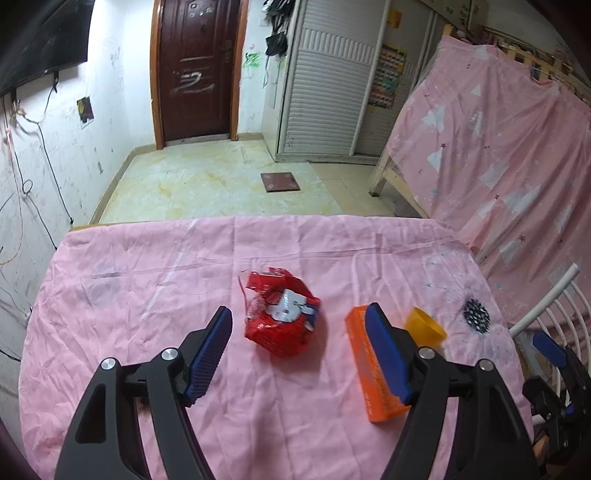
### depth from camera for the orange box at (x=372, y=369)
Approximately 133 mm

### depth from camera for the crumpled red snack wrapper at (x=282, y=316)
Approximately 148 mm

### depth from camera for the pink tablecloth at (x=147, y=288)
Approximately 169 mm

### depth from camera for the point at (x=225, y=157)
Approximately 1881 mm

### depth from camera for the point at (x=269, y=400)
Approximately 131 mm

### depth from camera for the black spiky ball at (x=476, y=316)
Approximately 201 mm

